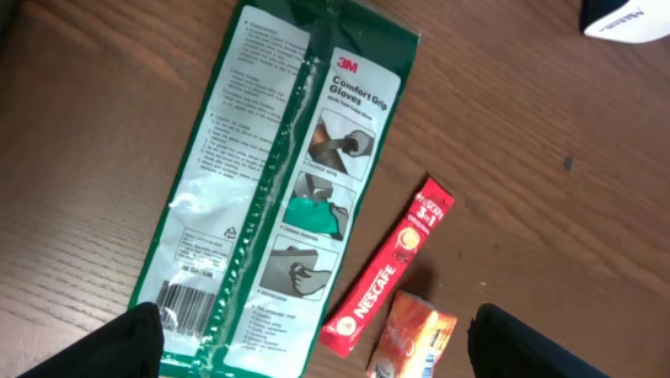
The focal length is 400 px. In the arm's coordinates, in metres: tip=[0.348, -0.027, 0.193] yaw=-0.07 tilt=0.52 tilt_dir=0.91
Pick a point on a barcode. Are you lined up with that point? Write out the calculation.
Barcode: pixel (182, 305)
Spot straight below the gripper: (227, 224)
Gap right in the picture ≈ -0.030 m
Gap up in the picture ≈ -0.054 m
Picture right, in the arm's axes = (cos(yaw), sin(yaw)) = (cos(-0.07), sin(-0.07)) = (0.998, -0.070)
Picture up, in the arm's axes = (-sin(yaw), cos(yaw)) = (0.070, 0.998)
Move = gap right × picture right + gap up × picture up = -0.030 × (0.998, -0.070) + (-0.054) × (0.070, 0.998) = (-0.034, -0.052) m
Target = tip + move = (0.348, -0.027) + (-0.034, -0.052) = (0.314, -0.079) m
Length of the move = √((-0.034)² + (-0.052)²) = 0.062 m
Lined up (within 0.02 m)? 0.062 ≥ 0.02, so no
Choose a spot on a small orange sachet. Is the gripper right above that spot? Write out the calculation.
Small orange sachet: pixel (409, 346)
Spot straight below the gripper: (227, 224)
Gap right in the picture ≈ 0.124 m
Gap up in the picture ≈ -0.087 m
Picture right, in the arm's axes = (cos(yaw), sin(yaw)) = (cos(-0.07), sin(-0.07)) = (0.998, -0.070)
Picture up, in the arm's axes = (-sin(yaw), cos(yaw)) = (0.070, 0.998)
Move = gap right × picture right + gap up × picture up = 0.124 × (0.998, -0.070) + (-0.087) × (0.070, 0.998) = (0.118, -0.096) m
Target = tip + move = (0.348, -0.027) + (0.118, -0.096) = (0.466, -0.123) m
Length of the move = √(0.118² + (-0.096)²) = 0.152 m
Lined up (within 0.02 m)? 0.152 ≥ 0.02, so no
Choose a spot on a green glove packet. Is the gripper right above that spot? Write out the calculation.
Green glove packet: pixel (287, 184)
Spot straight below the gripper: (227, 224)
Gap right in the picture ≈ 0.040 m
Gap up in the picture ≈ 0.028 m
Picture right, in the arm's axes = (cos(yaw), sin(yaw)) = (cos(-0.07), sin(-0.07)) = (0.998, -0.070)
Picture up, in the arm's axes = (-sin(yaw), cos(yaw)) = (0.070, 0.998)
Move = gap right × picture right + gap up × picture up = 0.040 × (0.998, -0.070) + 0.028 × (0.070, 0.998) = (0.042, 0.025) m
Target = tip + move = (0.348, -0.027) + (0.042, 0.025) = (0.390, -0.002) m
Length of the move = √(0.042² + 0.025²) = 0.049 m
Lined up (within 0.02 m)? 0.049 ≥ 0.02, so no
